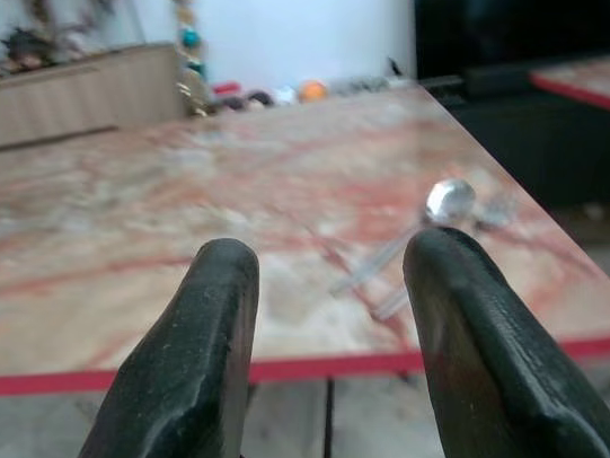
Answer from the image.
[INFO] the point at <346, 231> depth estimate: 39.6 centimeters
[INFO] the point at <124, 197> depth (from camera): 58.1 centimeters
[INFO] the point at <328, 250> depth (from camera): 36.8 centimeters
[INFO] camera range to the point at <235, 260>: 9.3 centimeters
[INFO] distance camera to the point at <249, 181>: 57.0 centimeters
[INFO] the point at <290, 304> depth value: 30.7 centimeters
[INFO] camera depth of the point at <277, 313>: 30.0 centimeters
